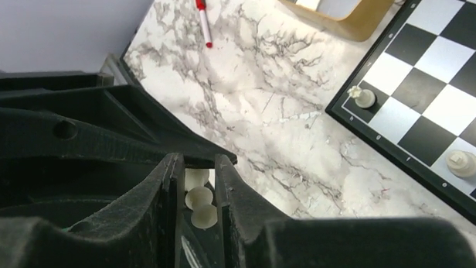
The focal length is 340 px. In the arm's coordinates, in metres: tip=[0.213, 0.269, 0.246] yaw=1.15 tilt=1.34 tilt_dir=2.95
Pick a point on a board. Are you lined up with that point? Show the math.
Board: pixel (446, 69)
Spot straight below the gripper: (212, 164)
Offset right in the picture ≈ 0.079 m
Offset up in the picture ≈ 0.101 m
Picture right, in the arm's axes = (cos(yaw), sin(yaw)) = (cos(1.15), sin(1.15)) = (0.408, 0.913)
Picture up, in the arm's axes = (-sin(yaw), cos(yaw)) = (-0.913, 0.408)
Move = offset right × picture right + offset up × picture up = 0.079 × (0.408, 0.913) + 0.101 × (-0.913, 0.408) = (-0.060, 0.113) m
Target = tip + move = (0.213, 0.269) + (-0.060, 0.113) = (0.153, 0.382) m
Distance to move = √((-0.060)² + 0.113²) = 0.128 m
Lined up (within 0.02 m)? 0.128 ≥ 0.02, so no
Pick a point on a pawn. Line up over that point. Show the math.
Pawn: pixel (464, 166)
Spot straight below the gripper: (212, 164)
Offset right in the picture ≈ 0.072 m
Offset up in the picture ≈ 0.019 m
Picture right, in the arm's axes = (cos(yaw), sin(yaw)) = (cos(1.15), sin(1.15)) = (0.408, 0.913)
Picture up, in the arm's axes = (-sin(yaw), cos(yaw)) = (-0.913, 0.408)
Move = offset right × picture right + offset up × picture up = 0.072 × (0.408, 0.913) + 0.019 × (-0.913, 0.408) = (0.012, 0.073) m
Target = tip + move = (0.213, 0.269) + (0.012, 0.073) = (0.225, 0.342) m
Distance to move = √(0.012² + 0.073²) = 0.074 m
Lined up already (within 0.02 m)? 0.074 ≥ 0.02, so no
